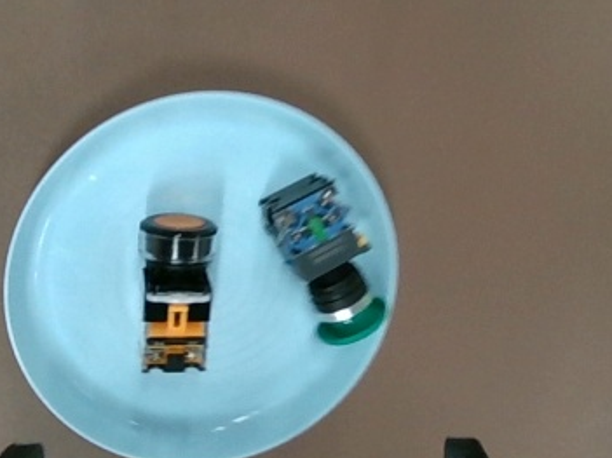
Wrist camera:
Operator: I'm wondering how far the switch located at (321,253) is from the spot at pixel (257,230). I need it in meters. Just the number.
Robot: 0.038
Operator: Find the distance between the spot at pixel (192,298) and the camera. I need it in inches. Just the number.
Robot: 11.6
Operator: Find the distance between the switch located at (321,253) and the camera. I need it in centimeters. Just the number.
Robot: 31.7
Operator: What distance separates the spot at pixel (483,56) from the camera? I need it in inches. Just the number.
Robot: 13.7
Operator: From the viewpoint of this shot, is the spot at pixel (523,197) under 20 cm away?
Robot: No.
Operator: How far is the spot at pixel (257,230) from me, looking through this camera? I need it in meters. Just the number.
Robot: 0.335
